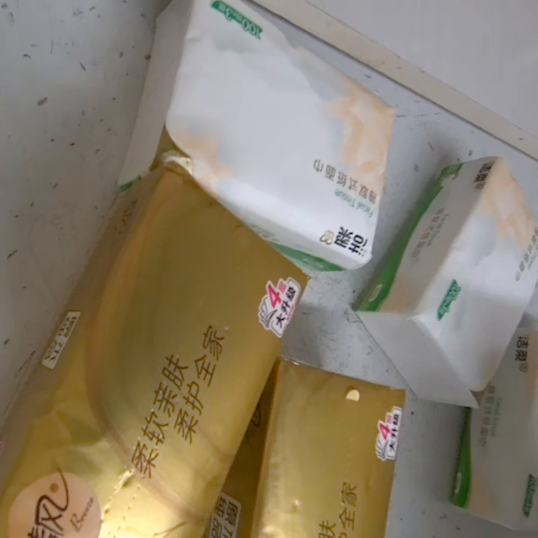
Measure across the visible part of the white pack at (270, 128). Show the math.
Real span ≈ 13.3 cm
Endpoints: (148, 70), (383, 182)
Span in pixels = √((383 - 148)² + (182 - 70)²) = 260 px
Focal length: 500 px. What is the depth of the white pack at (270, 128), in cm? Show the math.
Depth = focal length × real span / span in pixels = 500 × 13.3 / 260 = 25.6 cm
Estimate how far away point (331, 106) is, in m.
0.248
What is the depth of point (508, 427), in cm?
36.2
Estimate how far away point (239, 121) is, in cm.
22.4
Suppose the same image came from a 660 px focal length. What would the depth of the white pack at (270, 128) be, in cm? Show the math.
Depth = focal length × real span / span in pixels = 660 × 13.3 / 260 = 33.8 cm
